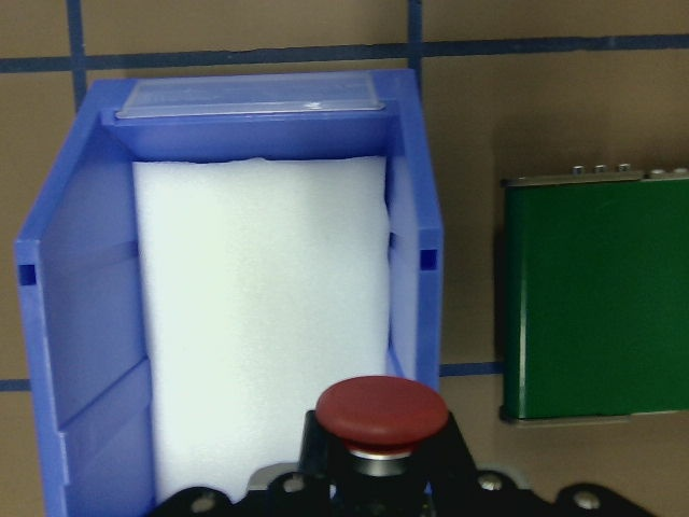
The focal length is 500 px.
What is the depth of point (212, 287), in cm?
34.5
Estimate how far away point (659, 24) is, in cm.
35.8
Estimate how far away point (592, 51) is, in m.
0.360
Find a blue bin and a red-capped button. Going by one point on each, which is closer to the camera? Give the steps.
Blue bin: at (78, 248), depth ≈ 27.1 cm
Red-capped button: at (379, 414), depth ≈ 13.5 cm
Comparison: 13.5 < 27.1
Closer: red-capped button
